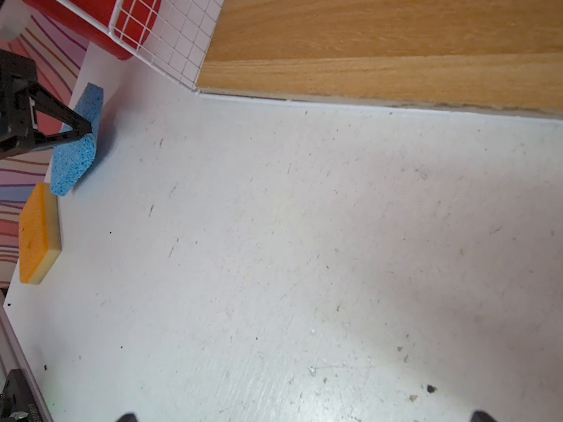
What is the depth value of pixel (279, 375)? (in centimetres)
Roughly 19.8 cm
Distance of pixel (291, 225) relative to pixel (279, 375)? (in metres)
Roughly 0.085 m
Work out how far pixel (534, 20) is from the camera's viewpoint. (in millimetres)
Roughly 145 mm
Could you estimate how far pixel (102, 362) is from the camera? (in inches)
Roughly 12.8 in
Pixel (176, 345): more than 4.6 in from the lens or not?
Yes
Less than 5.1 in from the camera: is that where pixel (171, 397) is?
No
